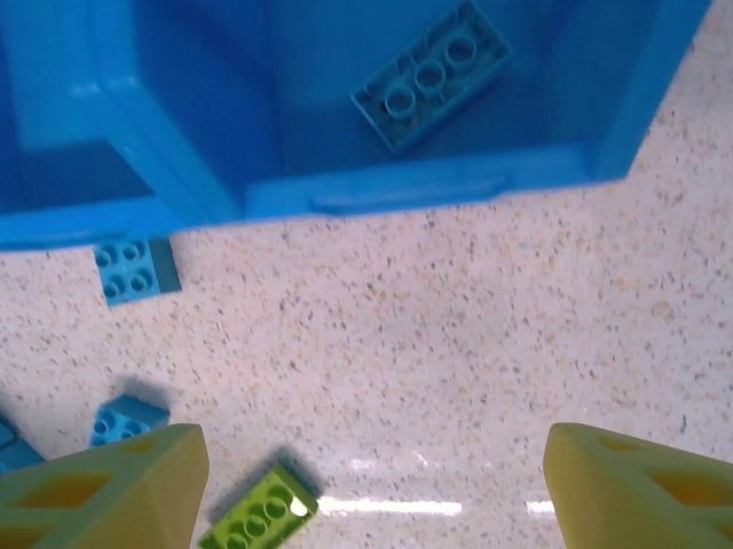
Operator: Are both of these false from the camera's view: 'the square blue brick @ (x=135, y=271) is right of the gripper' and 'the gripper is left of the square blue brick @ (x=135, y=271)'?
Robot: yes
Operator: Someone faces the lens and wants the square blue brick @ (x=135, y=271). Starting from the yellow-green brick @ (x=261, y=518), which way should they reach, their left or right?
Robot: right
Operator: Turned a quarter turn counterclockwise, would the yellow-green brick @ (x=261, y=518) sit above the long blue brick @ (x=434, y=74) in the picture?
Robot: no
